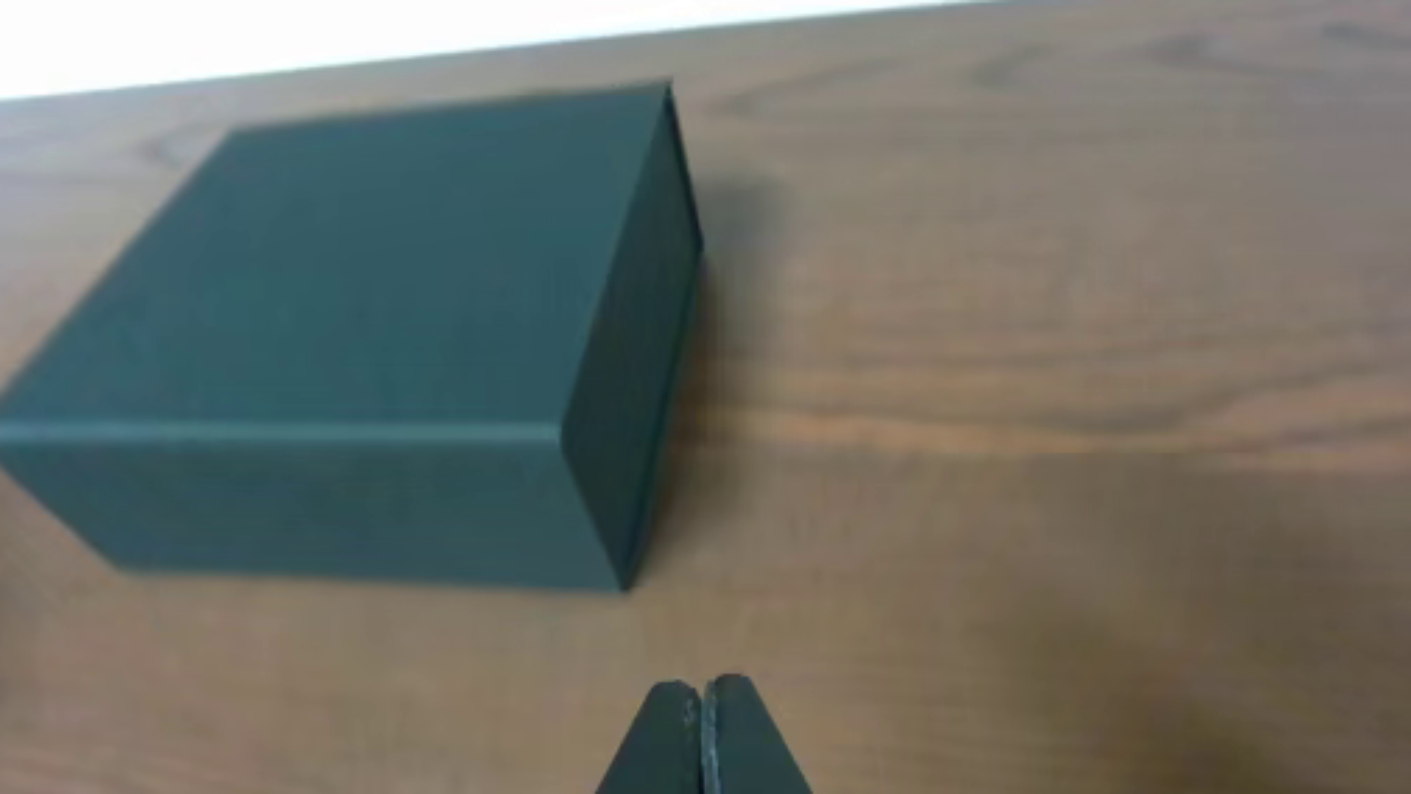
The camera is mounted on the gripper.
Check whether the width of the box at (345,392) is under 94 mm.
No.

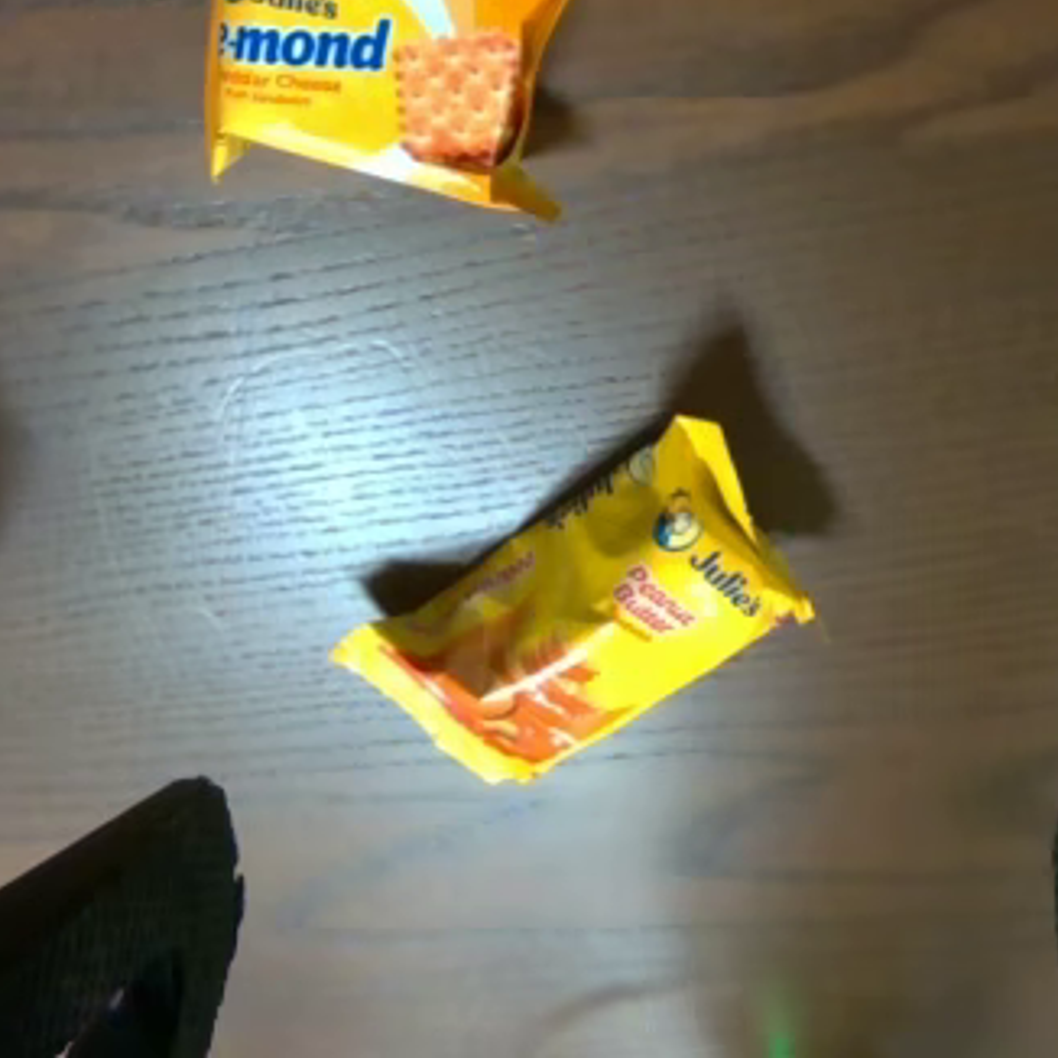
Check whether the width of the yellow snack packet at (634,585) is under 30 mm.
No.

